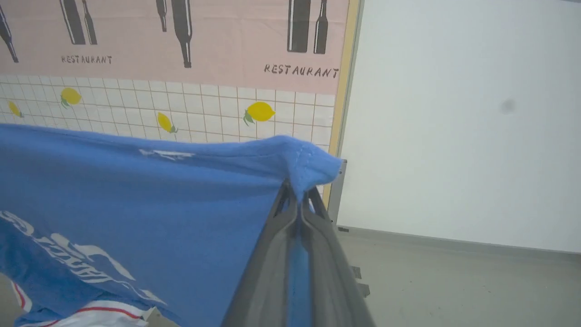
How far apart are the plain pale wall at pixel (454, 113) and the grey floor at pixel (454, 286) in real space, point to point? [centimeters] Answer: They're about 54.8 centimeters apart.
How far is the grey floor at pixel (454, 286) from where the picture was taken? [centimeters] Answer: Around 69.8 centimeters.
Tell me how far into the scene the plain pale wall at pixel (454, 113) sits, measured from the camera. [centimeters] Answer: 60.2 centimeters or so.
How far back from the lens is the spot at (470, 145)? [centimeters] Answer: Roughly 62.9 centimeters from the viewpoint.
Work out how far the spot at (41, 106) is from the camera's viewpoint. [centimeters] Answer: 62.6 centimeters, roughly.
Check which of the spot at (156, 125) and the spot at (150, 39) is farther from the camera. Answer: The spot at (156, 125), by depth.
Could you check if the spot at (474, 133) is closer to the camera than 32 centimeters? (yes/no) Answer: No
